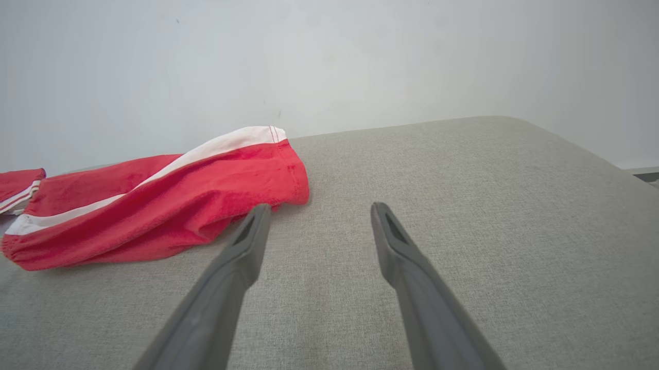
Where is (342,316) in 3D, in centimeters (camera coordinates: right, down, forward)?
(0.9, 8.0, 17.9)

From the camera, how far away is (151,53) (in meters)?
0.587

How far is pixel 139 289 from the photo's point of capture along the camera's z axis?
216mm

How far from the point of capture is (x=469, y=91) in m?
0.600

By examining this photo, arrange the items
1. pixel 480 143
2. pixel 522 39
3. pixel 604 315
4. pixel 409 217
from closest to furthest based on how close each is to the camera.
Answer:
pixel 604 315
pixel 409 217
pixel 480 143
pixel 522 39

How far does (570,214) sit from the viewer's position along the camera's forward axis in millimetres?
221

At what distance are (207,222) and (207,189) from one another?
29mm

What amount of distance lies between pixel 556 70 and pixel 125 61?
102.9 cm

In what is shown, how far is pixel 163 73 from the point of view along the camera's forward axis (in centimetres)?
61.2

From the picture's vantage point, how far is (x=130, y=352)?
17.7cm

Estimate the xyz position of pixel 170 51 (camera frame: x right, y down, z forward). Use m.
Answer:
(-0.379, -0.366, 0.583)

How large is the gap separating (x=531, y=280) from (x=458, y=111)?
56.0 cm

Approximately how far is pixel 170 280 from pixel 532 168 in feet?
1.284

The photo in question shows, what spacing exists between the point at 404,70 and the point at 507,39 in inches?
8.88

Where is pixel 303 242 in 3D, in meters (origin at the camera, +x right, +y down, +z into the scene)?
(-0.025, 0.035, 0.233)

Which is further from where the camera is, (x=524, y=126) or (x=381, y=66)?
(x=381, y=66)

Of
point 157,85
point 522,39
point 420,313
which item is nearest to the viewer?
point 420,313

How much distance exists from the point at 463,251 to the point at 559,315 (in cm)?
7.1

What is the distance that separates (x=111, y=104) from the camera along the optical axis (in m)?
0.660

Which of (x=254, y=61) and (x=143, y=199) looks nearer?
(x=143, y=199)

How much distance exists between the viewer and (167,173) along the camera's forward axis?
247 mm

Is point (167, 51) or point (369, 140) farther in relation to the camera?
point (167, 51)

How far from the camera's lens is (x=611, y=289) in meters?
0.166
